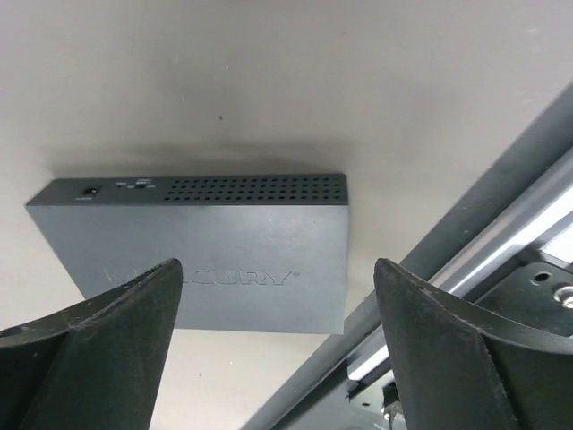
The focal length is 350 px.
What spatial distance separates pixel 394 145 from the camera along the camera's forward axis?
0.532 ft

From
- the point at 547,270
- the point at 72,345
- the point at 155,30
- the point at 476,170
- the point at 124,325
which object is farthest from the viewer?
the point at 547,270

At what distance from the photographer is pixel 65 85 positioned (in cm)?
15.7

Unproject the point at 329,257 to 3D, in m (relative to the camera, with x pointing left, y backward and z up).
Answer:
(-0.022, -0.175, -0.020)

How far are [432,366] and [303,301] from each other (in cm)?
10.9

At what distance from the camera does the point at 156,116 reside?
16.3 cm

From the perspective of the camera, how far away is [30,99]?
16.3 cm

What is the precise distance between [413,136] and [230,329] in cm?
15.3

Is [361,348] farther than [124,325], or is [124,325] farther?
[361,348]

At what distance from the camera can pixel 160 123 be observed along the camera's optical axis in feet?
0.539

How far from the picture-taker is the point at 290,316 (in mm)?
207

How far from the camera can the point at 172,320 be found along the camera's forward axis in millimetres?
135

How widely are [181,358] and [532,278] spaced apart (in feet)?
0.860

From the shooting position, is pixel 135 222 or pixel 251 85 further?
pixel 135 222

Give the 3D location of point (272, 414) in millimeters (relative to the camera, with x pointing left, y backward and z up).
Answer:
(14, -350, -197)

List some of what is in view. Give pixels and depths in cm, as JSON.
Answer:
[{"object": "switch port", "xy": [88, 190], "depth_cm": 17.8}]

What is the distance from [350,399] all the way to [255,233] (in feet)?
0.686

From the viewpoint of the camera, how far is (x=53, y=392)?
6.5cm
